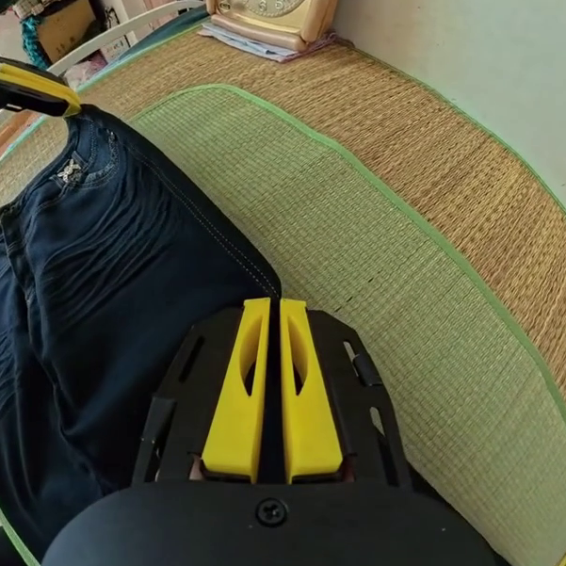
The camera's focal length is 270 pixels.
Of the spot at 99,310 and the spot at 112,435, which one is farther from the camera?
The spot at 99,310

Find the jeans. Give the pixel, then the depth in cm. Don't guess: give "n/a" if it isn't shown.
100,273, 30.8 cm

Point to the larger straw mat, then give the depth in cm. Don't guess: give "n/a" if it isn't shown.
477,169, 36.8 cm

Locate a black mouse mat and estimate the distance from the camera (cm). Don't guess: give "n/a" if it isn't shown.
n/a

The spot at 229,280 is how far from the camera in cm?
Approximately 30.1 cm

